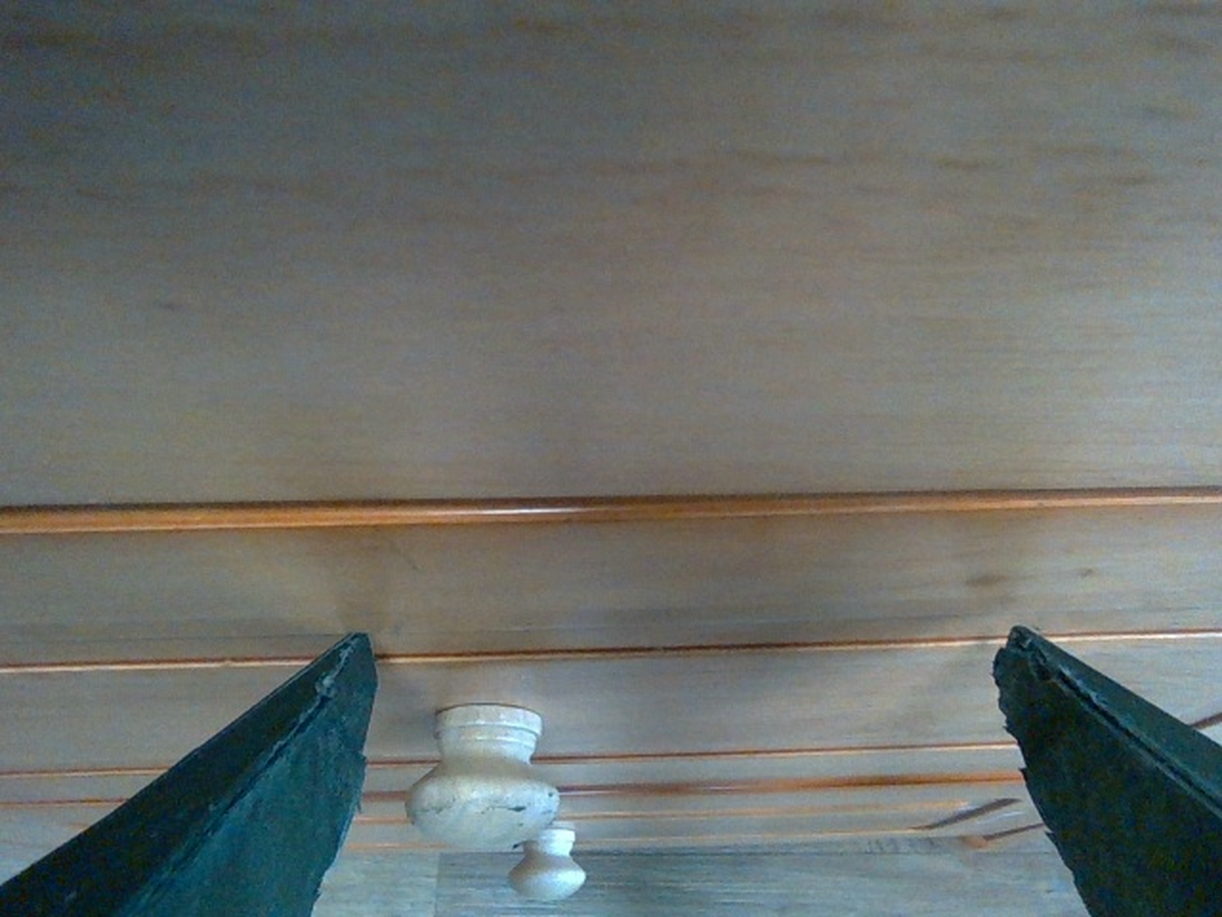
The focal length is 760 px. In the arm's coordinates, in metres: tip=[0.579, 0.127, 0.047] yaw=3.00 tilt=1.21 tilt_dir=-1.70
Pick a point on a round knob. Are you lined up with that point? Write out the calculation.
Round knob: at (485, 772)
Spot straight below the gripper: (672, 637)
Gap right in the image ~ -0.028 m
Gap up in the image ~ -0.010 m
Image right, in the arm's axes = (cos(yaw), sin(yaw)) = (cos(3.00), sin(3.00)) = (-0.990, 0.141)
Image up, in the arm's axes = (-sin(yaw), cos(yaw)) = (-0.141, -0.990)
Move = gap right * image right + gap up * image up = -0.028 * (-0.990, 0.141) + (-0.010) * (-0.141, -0.990) = (0.029, 0.006) m
New position = tip + move = (0.579, 0.127) + (0.029, 0.006) = (0.608, 0.133) m
Length of the move = sqrt(0.029**2 + 0.006**2) = 0.030 m
Lined up (within 0.02 m)? 0.030 >= 0.02, so no
